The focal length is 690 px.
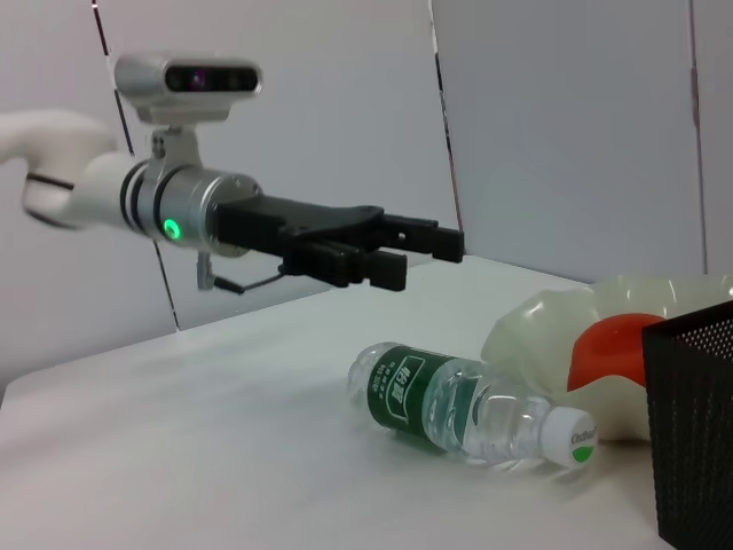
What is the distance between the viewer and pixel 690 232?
619 millimetres

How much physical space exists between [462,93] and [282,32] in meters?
0.234

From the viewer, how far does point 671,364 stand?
11.90 inches

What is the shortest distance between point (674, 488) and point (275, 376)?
1.302 feet

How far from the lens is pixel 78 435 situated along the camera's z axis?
59.1cm

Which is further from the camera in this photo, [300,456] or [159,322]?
[159,322]

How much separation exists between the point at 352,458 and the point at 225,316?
1.528 ft

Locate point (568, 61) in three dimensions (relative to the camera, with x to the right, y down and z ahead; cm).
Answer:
(19.4, -21.5, 69.8)

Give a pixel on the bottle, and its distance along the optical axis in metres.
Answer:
[470,407], 0.419 metres

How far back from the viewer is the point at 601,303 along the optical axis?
55.4cm

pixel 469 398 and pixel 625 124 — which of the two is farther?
pixel 625 124

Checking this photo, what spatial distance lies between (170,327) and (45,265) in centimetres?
15.8

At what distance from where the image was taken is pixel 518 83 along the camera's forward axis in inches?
30.56

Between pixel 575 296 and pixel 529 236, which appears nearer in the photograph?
pixel 575 296

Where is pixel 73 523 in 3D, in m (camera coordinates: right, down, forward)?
(-0.195, 0.160, 0.456)

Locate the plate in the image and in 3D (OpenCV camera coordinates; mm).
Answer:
(550, 325), at (137, 38, 541)

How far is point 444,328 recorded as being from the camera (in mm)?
693

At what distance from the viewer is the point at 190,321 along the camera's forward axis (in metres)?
0.872

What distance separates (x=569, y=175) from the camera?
0.739m
